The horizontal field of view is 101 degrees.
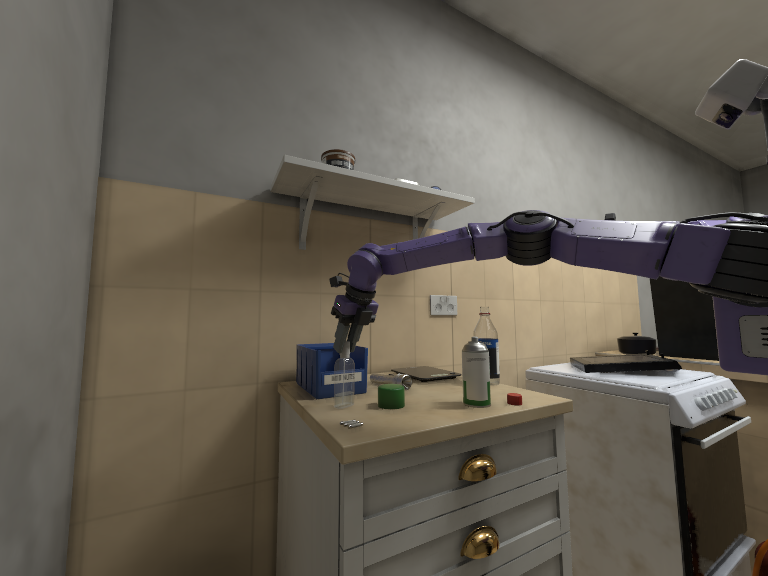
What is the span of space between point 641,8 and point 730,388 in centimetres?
182.6

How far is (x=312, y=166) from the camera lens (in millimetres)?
915

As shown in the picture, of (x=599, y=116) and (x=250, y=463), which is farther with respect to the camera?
(x=599, y=116)

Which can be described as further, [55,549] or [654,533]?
[654,533]

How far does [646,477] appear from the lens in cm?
108.7

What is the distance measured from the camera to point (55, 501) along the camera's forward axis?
71.4 cm

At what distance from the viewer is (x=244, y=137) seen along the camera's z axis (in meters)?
1.070

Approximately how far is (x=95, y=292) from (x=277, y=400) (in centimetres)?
58.5

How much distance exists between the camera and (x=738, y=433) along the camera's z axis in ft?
4.587

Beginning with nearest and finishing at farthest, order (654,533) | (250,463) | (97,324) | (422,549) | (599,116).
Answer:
(422,549)
(97,324)
(250,463)
(654,533)
(599,116)

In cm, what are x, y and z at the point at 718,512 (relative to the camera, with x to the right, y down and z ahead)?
(117.2, 78.7, 111.7)

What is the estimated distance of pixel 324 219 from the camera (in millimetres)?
1173

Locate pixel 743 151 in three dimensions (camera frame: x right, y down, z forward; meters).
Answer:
(3.376, -1.282, 2.994)

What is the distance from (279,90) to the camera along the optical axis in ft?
3.741

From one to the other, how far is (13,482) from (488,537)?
87.9 centimetres

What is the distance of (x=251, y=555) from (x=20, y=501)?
0.633m

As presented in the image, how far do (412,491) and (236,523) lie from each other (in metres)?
0.693

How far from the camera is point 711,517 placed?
42.68 inches

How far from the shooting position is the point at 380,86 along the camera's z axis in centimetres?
134.5

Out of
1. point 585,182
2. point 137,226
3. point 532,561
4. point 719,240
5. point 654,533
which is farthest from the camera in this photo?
point 585,182

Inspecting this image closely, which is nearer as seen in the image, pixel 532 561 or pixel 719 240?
pixel 719 240

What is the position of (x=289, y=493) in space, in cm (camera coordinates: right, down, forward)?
(-26.0, 56.5, 87.7)

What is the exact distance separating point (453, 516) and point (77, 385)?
94.9cm
